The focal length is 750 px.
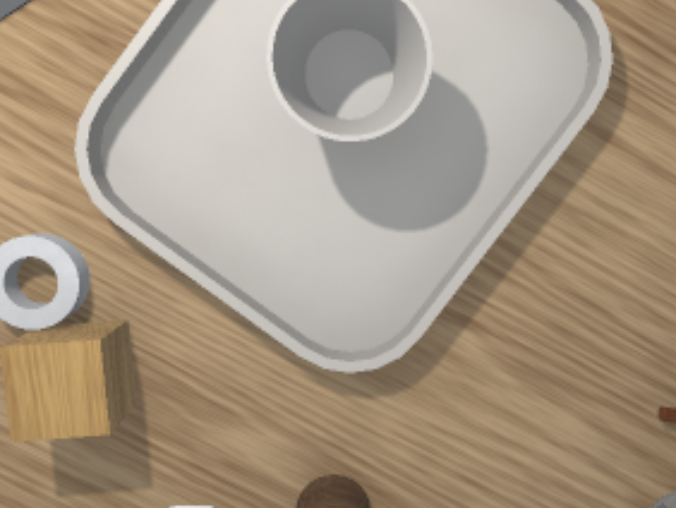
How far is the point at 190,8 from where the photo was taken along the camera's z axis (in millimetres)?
458

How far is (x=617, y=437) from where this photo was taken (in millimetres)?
490

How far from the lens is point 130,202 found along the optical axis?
0.472 metres

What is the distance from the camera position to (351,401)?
48.9cm

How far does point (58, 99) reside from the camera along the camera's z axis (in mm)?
469

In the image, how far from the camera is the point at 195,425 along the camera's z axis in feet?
1.614

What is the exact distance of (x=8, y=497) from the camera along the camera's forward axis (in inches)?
19.63

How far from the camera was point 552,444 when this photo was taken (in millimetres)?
491
